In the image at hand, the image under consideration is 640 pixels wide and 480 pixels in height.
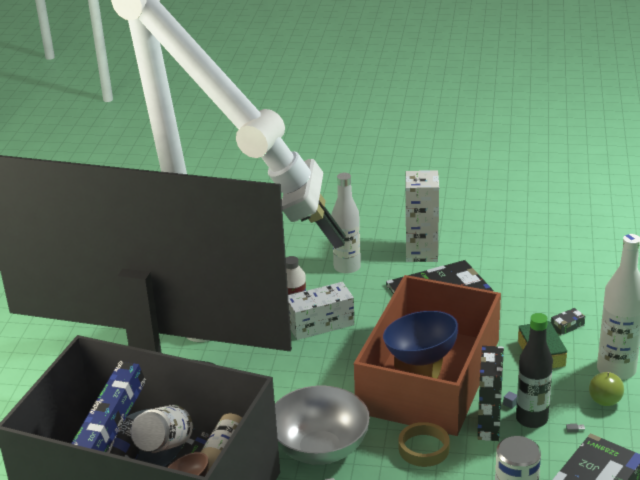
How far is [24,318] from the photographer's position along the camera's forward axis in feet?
8.514

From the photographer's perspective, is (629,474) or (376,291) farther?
(376,291)

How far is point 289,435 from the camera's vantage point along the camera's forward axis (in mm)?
2233

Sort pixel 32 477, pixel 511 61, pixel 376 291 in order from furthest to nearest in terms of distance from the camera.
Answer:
1. pixel 511 61
2. pixel 376 291
3. pixel 32 477

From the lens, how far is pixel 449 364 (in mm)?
2403

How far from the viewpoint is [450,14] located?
3885 mm

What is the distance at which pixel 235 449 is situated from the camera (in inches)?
76.49

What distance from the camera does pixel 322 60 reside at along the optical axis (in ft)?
11.915

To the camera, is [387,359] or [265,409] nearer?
[265,409]

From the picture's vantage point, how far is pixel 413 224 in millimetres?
2660

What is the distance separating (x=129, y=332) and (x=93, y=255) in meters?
0.163

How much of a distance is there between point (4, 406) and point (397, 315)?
791 millimetres

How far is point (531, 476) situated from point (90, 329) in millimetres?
1008

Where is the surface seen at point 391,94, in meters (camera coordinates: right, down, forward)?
(0.201, -0.410, 3.422)

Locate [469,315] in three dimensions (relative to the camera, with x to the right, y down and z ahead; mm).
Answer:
(301, 152, 2449)

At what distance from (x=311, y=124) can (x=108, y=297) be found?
3.770ft

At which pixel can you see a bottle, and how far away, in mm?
(534, 376), 2176 mm

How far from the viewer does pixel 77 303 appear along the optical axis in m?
2.318
